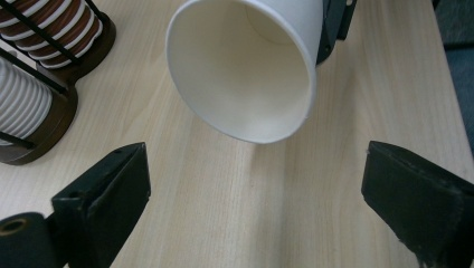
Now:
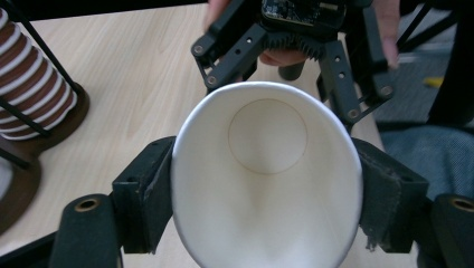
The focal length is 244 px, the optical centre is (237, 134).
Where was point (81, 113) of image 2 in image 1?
[107, 41]
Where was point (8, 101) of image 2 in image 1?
[37, 23]
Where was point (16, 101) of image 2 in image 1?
[43, 24]
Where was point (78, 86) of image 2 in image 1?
[104, 15]
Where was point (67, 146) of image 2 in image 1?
[97, 74]
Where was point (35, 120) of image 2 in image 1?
[66, 46]
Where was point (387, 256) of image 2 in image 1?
hidden
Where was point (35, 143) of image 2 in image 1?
[69, 71]
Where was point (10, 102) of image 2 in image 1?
[39, 25]
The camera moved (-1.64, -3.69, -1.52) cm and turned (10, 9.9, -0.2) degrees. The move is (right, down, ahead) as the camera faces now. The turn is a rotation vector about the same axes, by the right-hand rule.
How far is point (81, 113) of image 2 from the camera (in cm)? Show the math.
In image 1: (107, 41)
Lens distortion: small
With the camera's turn undone = (107, 41) rotated by (-10, -9.9, 0.2) degrees = (56, 79)
Shift in y = 79 - 113 = -34 px
Pixels from centre = 79 - 134 = -55 px
Depth = (focal length * move down - pixels from centre * move ahead) / shift = (244 * (-3.69) - (-55) * (-1.52)) / (-34) = (-900.36 - 83.6) / (-34) = -983.96 / (-34) = 28.9 cm
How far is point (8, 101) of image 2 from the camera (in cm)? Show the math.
In image 1: (37, 23)
Lens distortion: small
With the camera's turn undone = (37, 23) rotated by (-10, -9.9, 0.2) degrees = (-27, 56)
Shift in y = 56 - 101 = -45 px
Pixels from centre = 56 - 134 = -78 px
Depth = (focal length * move down - pixels from centre * move ahead) / shift = (244 * (-3.69) - (-78) * (-1.52)) / (-45) = (-900.36 - 118.56) / (-45) = -1018.92 / (-45) = 22.6 cm
